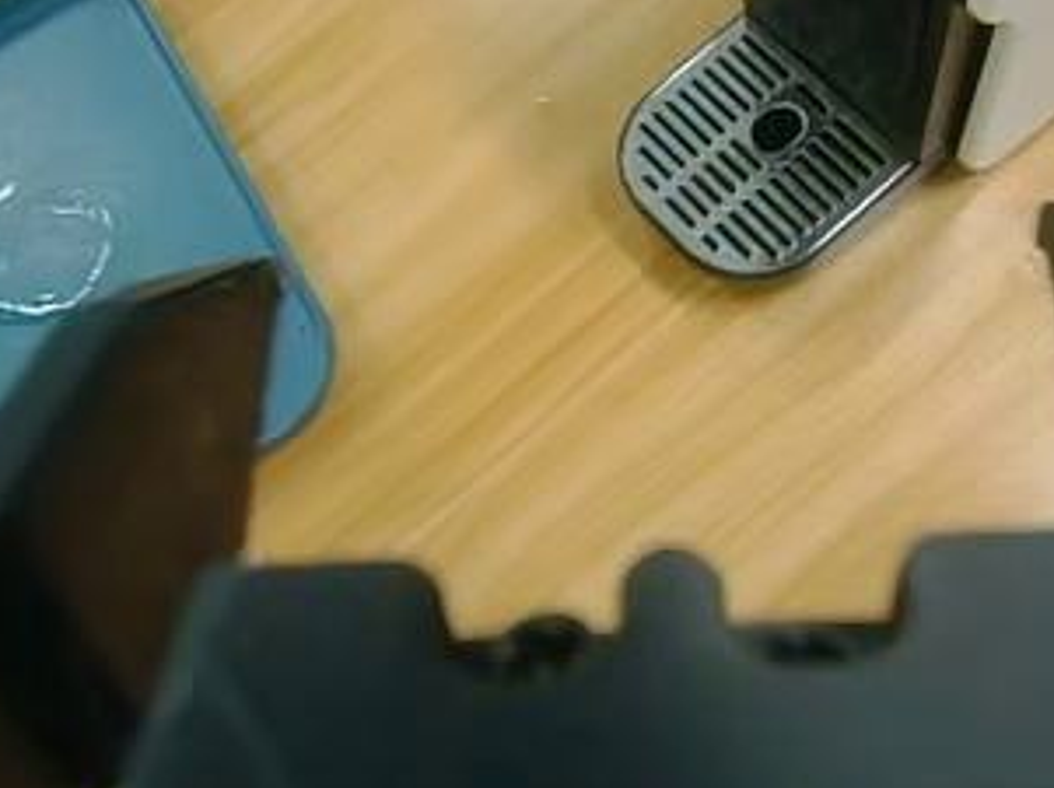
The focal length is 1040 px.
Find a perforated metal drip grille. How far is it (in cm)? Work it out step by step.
Location: (747, 155)
Edges: (668, 77), (832, 240)
Apparent span = √((832 - 668)² + (240 - 77)²) = 231 px
Real span ≈ 8.2 cm
Depth = focal length · real span / apparent span = 1040 · 8.2 / 231 = 36.9 cm
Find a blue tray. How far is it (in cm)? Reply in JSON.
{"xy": [29, 162], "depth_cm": 41.1}
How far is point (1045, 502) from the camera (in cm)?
32.6
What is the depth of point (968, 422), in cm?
33.7
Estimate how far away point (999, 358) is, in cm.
34.1
